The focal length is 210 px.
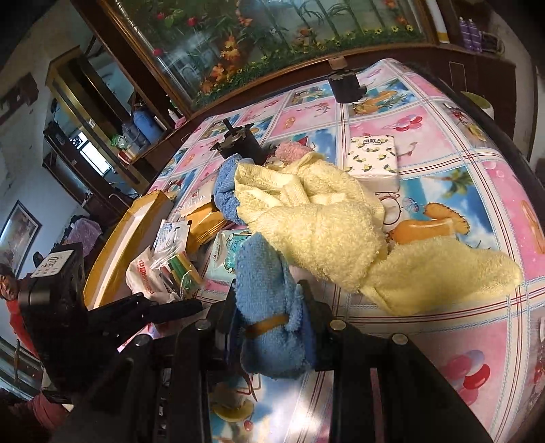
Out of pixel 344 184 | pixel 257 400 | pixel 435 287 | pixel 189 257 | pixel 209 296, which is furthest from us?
pixel 189 257

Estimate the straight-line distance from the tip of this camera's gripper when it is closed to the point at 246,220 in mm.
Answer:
57

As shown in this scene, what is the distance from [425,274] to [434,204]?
79 millimetres

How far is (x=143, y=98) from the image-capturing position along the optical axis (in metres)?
1.242

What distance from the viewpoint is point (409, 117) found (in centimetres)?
21.5

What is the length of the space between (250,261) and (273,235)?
32 millimetres

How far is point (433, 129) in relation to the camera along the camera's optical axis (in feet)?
0.581

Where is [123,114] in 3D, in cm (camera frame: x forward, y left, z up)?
(161.8, 161.4, 127.6)

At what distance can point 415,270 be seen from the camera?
10.5 cm

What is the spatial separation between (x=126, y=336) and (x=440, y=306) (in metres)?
0.248

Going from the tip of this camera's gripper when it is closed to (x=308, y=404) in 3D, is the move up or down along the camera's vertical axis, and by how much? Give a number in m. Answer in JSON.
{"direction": "down", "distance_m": 0.081}

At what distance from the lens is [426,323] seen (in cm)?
10.0

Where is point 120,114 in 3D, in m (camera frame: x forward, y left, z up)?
(1.591, 1.640, 1.270)

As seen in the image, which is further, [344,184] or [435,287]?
[344,184]

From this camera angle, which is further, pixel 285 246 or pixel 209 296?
pixel 209 296

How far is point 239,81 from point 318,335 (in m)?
1.500

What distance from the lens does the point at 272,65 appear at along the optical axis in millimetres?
1027

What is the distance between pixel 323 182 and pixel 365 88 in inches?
11.69

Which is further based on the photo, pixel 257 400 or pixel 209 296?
pixel 209 296

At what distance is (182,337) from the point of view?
2.66 inches

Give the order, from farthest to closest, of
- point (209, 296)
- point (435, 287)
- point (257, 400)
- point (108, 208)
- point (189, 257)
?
point (108, 208) → point (189, 257) → point (209, 296) → point (257, 400) → point (435, 287)

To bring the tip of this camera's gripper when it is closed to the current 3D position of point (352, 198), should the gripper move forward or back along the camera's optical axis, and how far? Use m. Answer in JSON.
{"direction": "forward", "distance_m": 0.035}

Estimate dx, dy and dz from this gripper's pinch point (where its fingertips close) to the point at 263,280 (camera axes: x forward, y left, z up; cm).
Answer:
(-3.1, 0.4, 1.3)

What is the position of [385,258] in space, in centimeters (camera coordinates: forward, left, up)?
(11.2, -6.9, -1.7)

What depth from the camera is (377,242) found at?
10.8 centimetres

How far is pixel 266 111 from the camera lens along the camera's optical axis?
0.491 metres

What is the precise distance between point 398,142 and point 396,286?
0.620 ft
